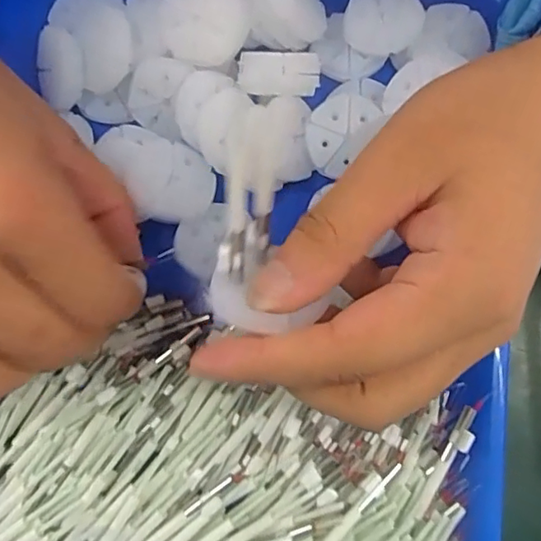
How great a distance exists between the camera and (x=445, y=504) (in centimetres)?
21.3

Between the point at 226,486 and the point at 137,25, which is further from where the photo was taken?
the point at 137,25

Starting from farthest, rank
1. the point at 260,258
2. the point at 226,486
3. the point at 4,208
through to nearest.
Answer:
the point at 226,486 → the point at 260,258 → the point at 4,208

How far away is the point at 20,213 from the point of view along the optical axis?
0.535ft

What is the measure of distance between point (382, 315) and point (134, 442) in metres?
0.14

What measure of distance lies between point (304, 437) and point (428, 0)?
21.2cm

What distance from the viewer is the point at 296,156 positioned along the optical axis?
0.25 meters

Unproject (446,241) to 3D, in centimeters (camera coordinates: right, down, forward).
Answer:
(4.9, -0.8, 14.8)

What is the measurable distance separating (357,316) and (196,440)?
113 mm

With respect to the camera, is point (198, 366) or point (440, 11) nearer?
point (198, 366)

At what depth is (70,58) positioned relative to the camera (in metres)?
0.26

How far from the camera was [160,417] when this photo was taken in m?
0.24

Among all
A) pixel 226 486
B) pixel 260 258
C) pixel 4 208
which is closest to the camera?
pixel 4 208

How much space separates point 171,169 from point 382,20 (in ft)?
0.40

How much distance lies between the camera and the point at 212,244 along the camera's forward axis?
0.826ft

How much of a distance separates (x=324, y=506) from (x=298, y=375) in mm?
82

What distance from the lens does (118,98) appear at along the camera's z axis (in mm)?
271

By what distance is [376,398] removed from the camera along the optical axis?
0.17 metres

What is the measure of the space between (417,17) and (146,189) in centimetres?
15.0

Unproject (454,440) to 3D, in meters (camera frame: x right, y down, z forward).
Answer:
(0.072, 0.066, 0.211)

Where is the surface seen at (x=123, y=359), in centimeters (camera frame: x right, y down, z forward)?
(-6.3, 3.8, 24.9)

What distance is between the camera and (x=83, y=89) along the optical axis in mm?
266
